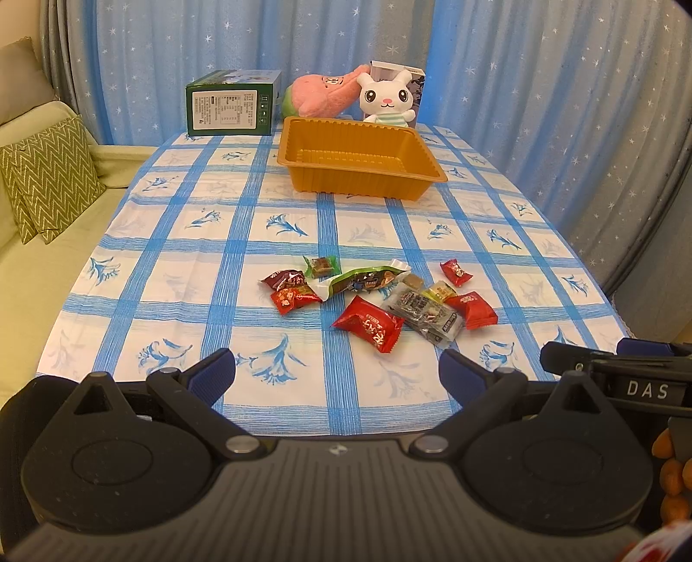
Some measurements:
I'm wondering how far the spot at pixel (282,359) is from the spot at pixel (171,288).
(A) 475 mm
(B) 161 mm
(C) 276 mm
B
How far are the spot at pixel (156,315) and the spot at pixel (250,235) from each other?
(A) 171 mm
(B) 247 mm
A
Which is farther away in this picture, the spot at pixel (538,199) or the spot at pixel (156,315)?
(A) the spot at pixel (538,199)
(B) the spot at pixel (156,315)
A
Tell me the distance from the viewpoint to the spot at pixel (210,48).
(A) 836 mm
(B) 1630 mm
(C) 6191 mm
(D) 3176 mm
A
